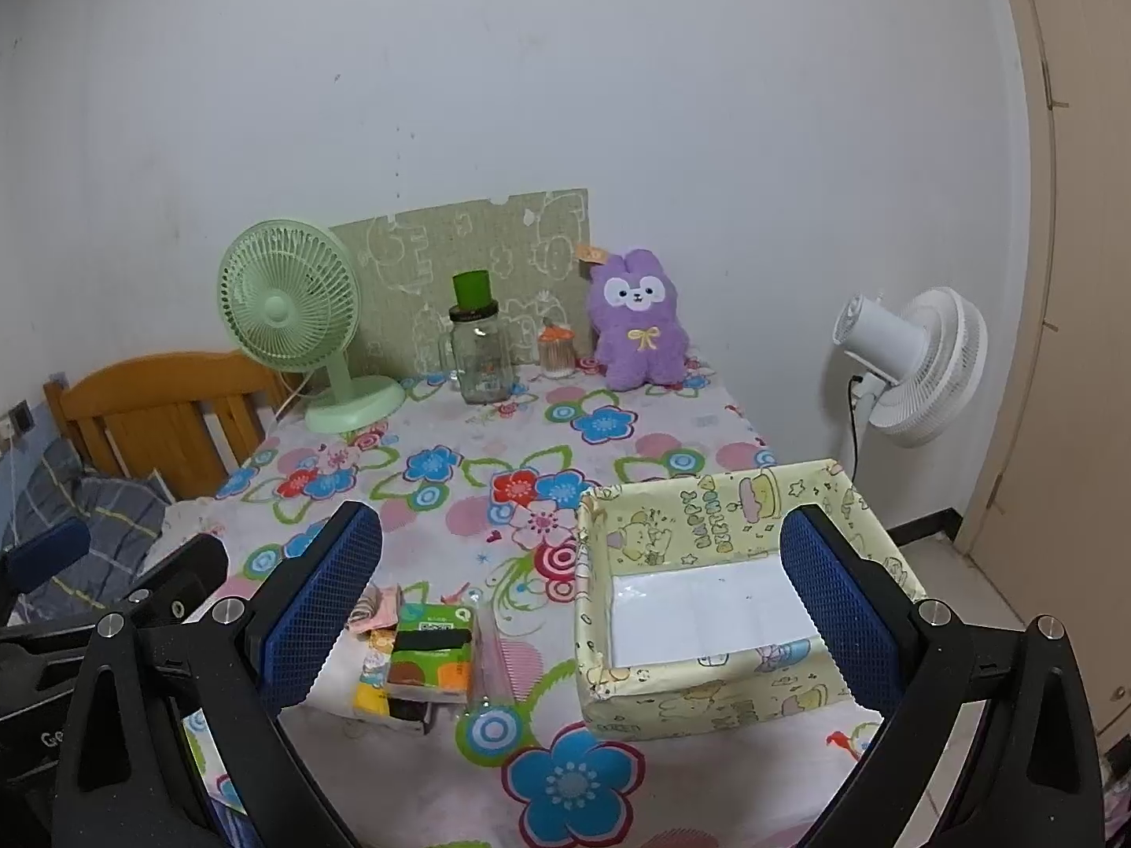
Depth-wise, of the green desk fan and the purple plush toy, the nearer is the green desk fan.
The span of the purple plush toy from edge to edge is 12.1cm.
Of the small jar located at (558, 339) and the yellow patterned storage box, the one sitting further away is the small jar.
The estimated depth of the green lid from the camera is 64.2cm.
